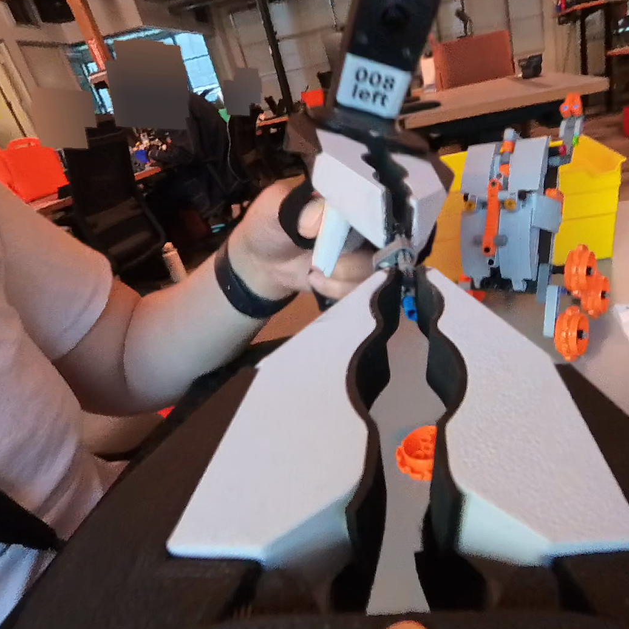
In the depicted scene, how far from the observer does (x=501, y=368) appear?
0.089 m

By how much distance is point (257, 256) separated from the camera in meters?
0.345

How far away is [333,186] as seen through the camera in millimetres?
209

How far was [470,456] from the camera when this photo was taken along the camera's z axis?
7.3cm

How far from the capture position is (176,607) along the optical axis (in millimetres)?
63

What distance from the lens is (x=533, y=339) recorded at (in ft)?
1.229

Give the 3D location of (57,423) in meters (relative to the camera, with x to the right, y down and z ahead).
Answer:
(-0.162, 0.072, 0.369)

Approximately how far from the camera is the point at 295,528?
0.068 metres

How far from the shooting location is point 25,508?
1.087ft

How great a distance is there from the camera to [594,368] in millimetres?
318
